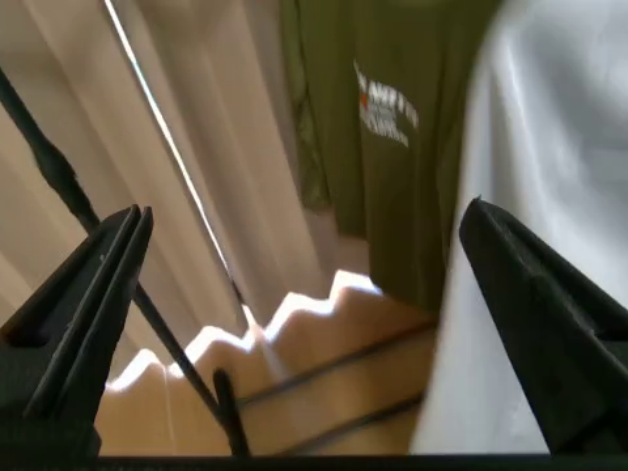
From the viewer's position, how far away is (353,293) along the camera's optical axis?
3.932 feet

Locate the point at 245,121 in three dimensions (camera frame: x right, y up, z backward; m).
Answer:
(-0.124, 0.204, -0.749)

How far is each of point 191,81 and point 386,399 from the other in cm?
80.9

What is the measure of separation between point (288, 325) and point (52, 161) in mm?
811

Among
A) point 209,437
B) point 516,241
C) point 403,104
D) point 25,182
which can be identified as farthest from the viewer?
point 209,437

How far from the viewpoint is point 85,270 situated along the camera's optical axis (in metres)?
0.151

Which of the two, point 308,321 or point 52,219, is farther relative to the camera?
point 308,321

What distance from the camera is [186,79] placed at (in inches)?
25.74

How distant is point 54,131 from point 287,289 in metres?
0.656

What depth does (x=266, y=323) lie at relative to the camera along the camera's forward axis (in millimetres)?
1143

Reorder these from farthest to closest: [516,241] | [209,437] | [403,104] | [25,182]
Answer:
[209,437], [25,182], [403,104], [516,241]

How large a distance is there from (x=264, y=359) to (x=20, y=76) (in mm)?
833

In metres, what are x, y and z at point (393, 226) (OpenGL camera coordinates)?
(0.108, 0.012, -0.609)

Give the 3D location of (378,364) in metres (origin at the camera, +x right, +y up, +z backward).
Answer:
(0.156, -0.319, -1.073)

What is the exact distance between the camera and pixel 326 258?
1.080 m

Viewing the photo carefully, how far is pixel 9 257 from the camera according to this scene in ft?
2.561

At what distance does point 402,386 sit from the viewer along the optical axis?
1.035 m

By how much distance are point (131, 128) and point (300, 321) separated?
0.685 meters

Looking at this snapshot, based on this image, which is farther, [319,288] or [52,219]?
[319,288]

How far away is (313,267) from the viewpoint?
108.3 centimetres

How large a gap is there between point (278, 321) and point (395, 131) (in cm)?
75.1

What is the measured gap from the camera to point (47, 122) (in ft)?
2.090
